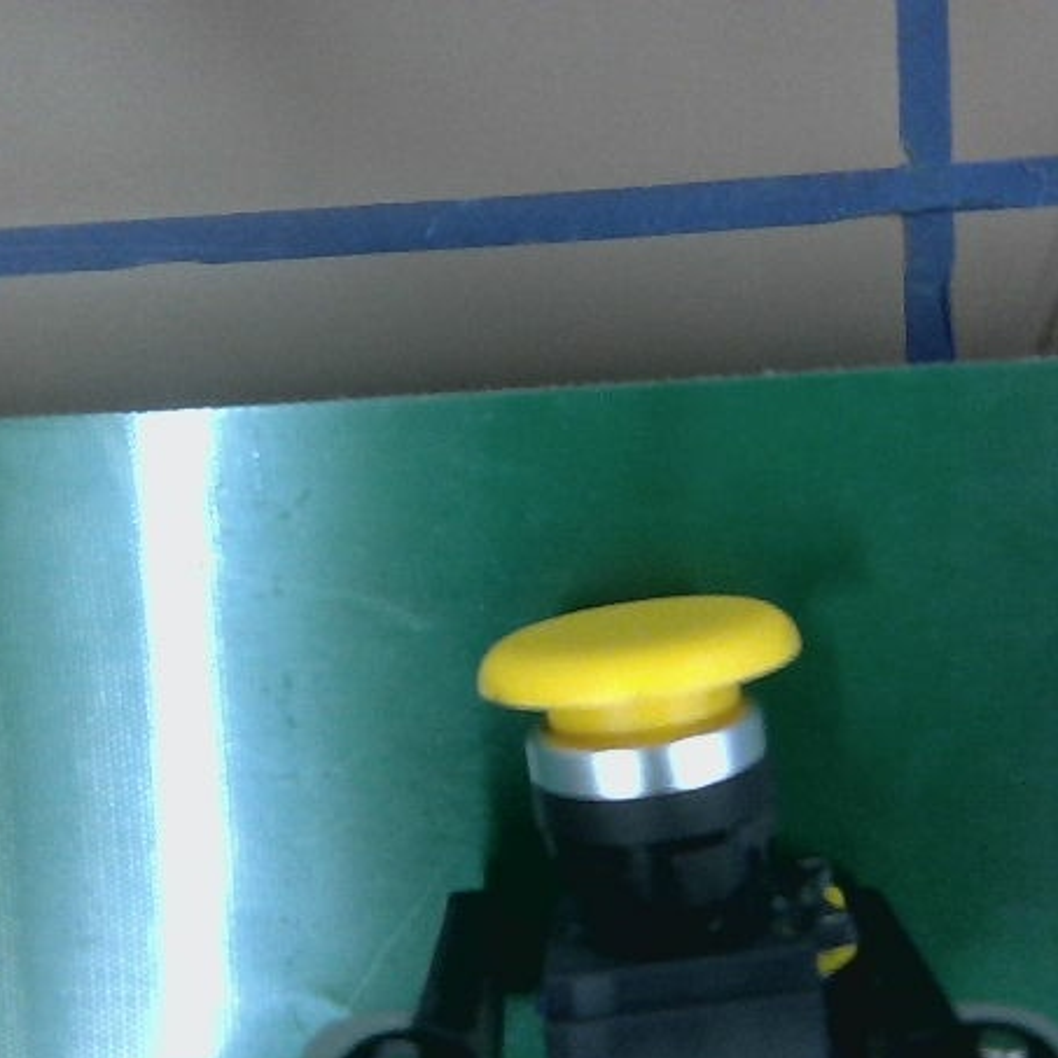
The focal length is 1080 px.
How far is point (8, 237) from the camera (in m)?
0.233
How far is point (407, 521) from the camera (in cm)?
15.7
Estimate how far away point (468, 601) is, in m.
0.157
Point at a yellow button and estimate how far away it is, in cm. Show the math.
Pixel: (648, 671)
Edge pixels: (482, 692), (797, 653)
Size in the image = sqrt((797 - 482)^2 + (692 - 653)^2) = 317 px
Real size: about 4.1 cm
Depth = focal length * real size / size in the image = 1080 * 4.1 / 317 = 14.0 cm
